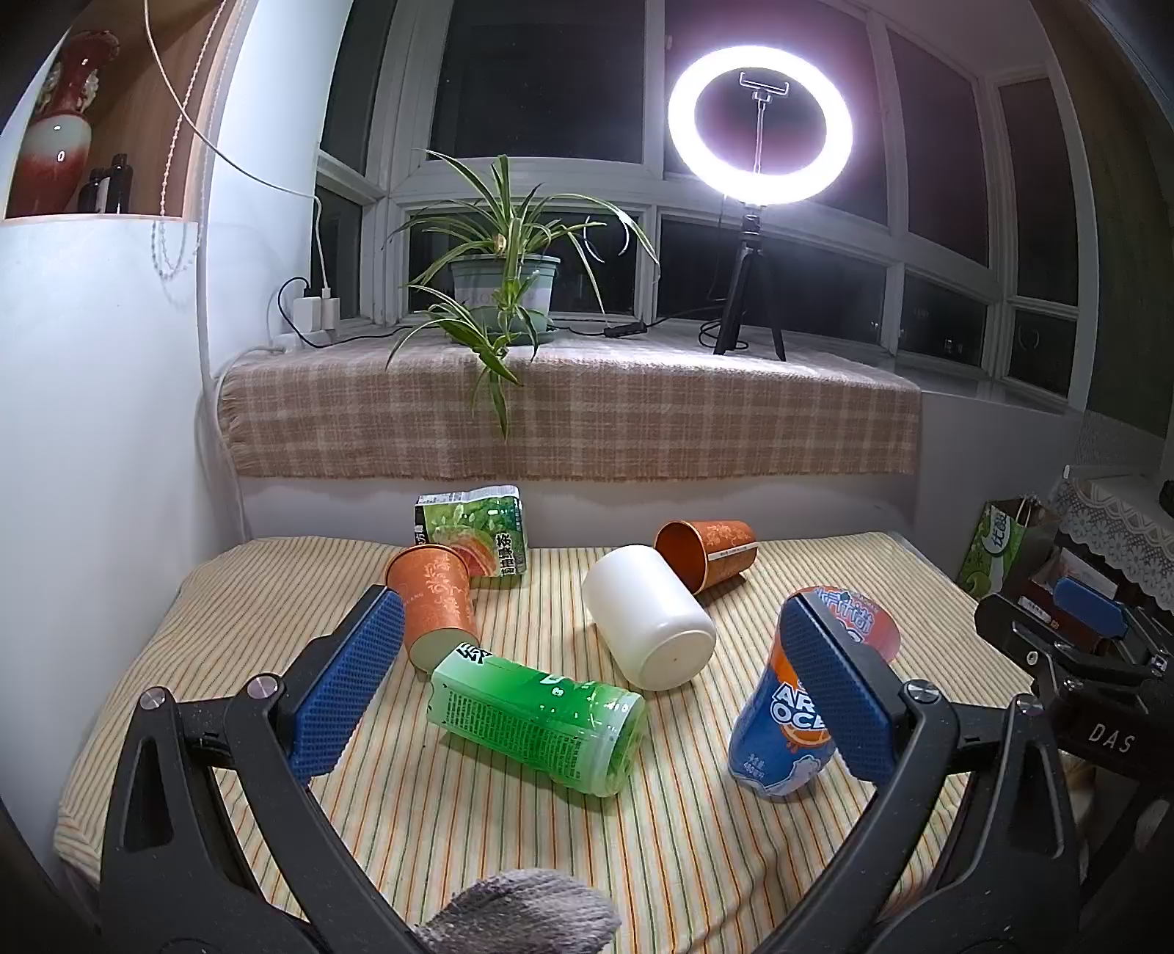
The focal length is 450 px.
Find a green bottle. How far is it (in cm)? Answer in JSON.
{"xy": [572, 730], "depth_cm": 19.5}
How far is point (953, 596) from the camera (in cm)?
36.5
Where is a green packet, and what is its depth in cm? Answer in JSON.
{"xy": [478, 525], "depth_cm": 37.0}
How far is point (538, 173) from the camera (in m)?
0.984
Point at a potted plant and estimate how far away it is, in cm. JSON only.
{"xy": [503, 276], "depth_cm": 40.5}
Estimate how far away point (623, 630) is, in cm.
28.4
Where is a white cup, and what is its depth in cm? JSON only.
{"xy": [658, 634], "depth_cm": 26.5}
